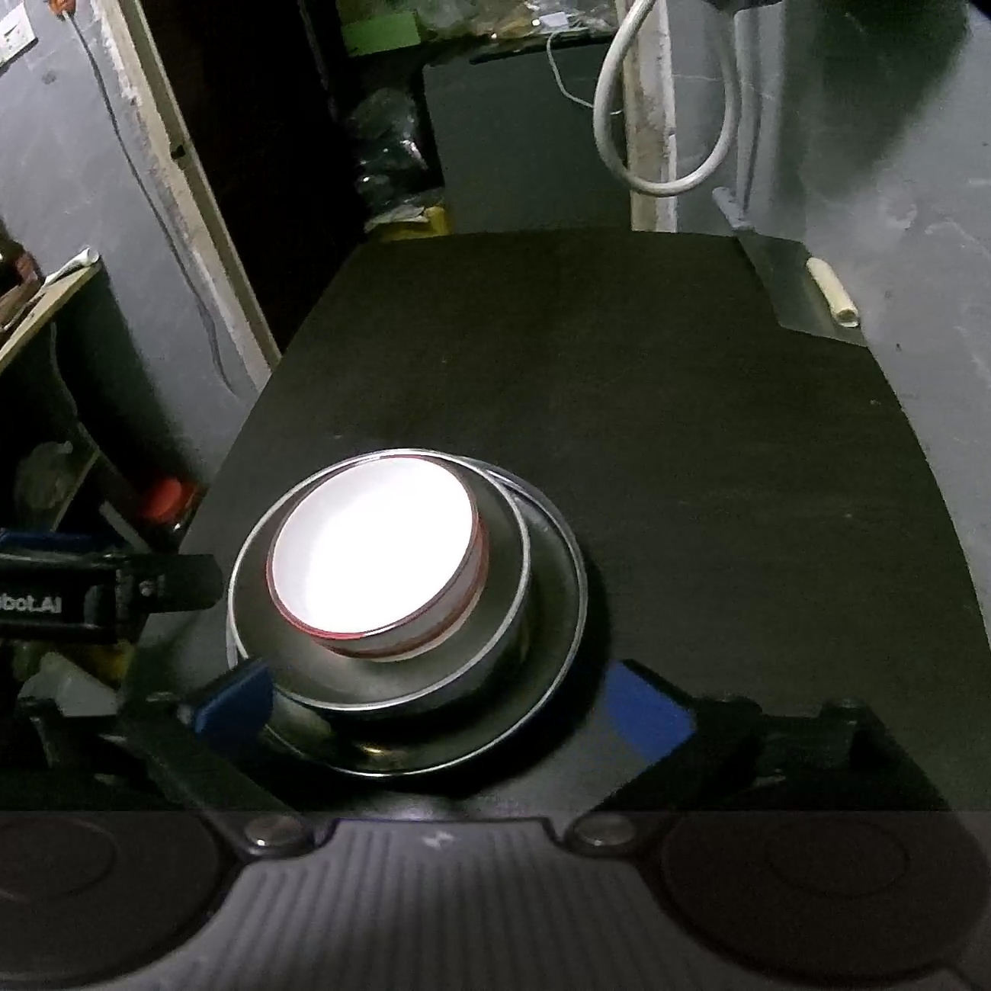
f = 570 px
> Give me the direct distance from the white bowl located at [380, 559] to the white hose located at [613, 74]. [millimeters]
About 587 mm
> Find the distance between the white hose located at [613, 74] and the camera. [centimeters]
About 44.0 cm
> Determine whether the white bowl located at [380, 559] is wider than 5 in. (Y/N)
N
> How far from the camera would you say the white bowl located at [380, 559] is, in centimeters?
About 21.0 cm
